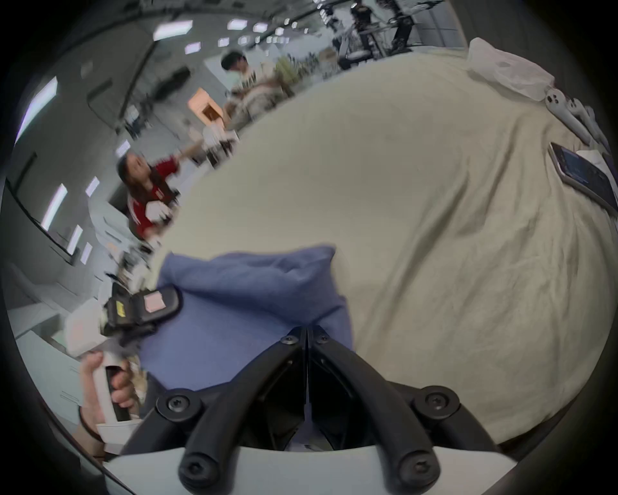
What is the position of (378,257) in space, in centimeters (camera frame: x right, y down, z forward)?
(5.6, 0.8, 14.2)

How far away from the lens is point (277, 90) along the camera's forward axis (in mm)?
1067

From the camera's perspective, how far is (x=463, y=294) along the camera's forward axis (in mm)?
94

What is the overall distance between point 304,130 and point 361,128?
15.2 cm

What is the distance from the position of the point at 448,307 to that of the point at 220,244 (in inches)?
12.94

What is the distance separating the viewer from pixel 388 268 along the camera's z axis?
132 mm

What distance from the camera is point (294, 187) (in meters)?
0.25

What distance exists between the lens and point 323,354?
0.07m

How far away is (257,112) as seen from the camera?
906 mm

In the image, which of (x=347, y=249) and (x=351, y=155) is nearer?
(x=347, y=249)

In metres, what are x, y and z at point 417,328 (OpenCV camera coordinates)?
(0.074, 0.055, 0.104)

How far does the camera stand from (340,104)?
0.33 m

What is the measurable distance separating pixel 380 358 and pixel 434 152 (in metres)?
0.20

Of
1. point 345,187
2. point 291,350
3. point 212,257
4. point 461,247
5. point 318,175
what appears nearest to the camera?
point 291,350

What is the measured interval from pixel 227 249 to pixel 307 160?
0.634ft

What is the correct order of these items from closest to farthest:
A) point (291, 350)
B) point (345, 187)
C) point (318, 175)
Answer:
point (291, 350) → point (345, 187) → point (318, 175)

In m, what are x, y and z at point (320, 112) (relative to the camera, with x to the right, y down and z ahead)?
(0.026, -0.316, 0.352)

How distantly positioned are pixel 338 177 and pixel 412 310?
16.8 cm

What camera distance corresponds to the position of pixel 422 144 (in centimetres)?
16.3

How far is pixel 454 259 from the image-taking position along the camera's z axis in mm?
106

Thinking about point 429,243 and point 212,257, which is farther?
point 212,257

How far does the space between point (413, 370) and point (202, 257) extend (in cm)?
37.7

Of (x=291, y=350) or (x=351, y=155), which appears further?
(x=351, y=155)
